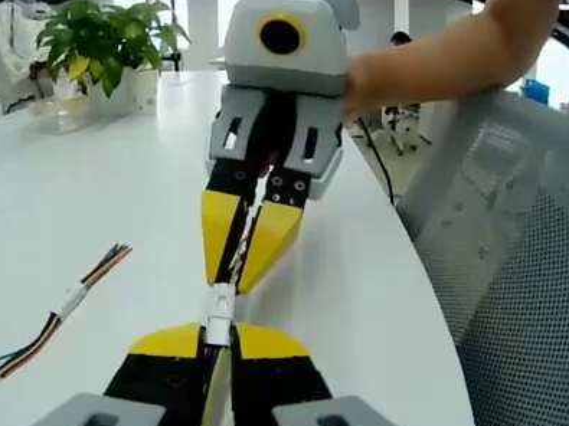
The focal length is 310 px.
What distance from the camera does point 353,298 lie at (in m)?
0.221

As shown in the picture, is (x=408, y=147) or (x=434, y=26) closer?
(x=408, y=147)

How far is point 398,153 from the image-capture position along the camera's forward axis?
315.3 cm

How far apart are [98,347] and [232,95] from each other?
7.40 inches

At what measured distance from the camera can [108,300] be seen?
189mm

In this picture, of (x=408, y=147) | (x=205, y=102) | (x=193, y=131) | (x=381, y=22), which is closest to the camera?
(x=193, y=131)

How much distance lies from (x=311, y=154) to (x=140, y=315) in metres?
0.154

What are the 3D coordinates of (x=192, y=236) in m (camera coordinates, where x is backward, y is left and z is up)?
(-0.270, 0.084, -0.023)

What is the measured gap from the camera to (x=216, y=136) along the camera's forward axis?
17.3cm

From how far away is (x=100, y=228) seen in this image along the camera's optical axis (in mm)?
262

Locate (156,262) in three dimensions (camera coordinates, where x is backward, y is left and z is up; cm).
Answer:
(-23.3, 10.4, -4.3)

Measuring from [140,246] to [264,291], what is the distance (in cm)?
11.8

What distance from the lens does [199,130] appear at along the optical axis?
1.839ft

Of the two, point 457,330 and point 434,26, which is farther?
point 434,26

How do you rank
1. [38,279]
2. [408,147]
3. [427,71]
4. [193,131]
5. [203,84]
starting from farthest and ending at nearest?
[408,147] > [203,84] > [193,131] > [427,71] > [38,279]

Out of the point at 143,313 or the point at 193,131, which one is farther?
the point at 193,131

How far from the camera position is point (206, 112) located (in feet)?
2.271

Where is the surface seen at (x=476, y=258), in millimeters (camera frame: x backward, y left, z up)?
(-237, -178, -44)

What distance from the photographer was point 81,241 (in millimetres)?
240

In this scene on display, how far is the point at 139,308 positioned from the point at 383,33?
19.381 ft

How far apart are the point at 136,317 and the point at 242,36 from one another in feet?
0.634

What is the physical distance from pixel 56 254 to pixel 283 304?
0.670 feet

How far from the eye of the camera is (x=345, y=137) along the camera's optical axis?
1.886 ft
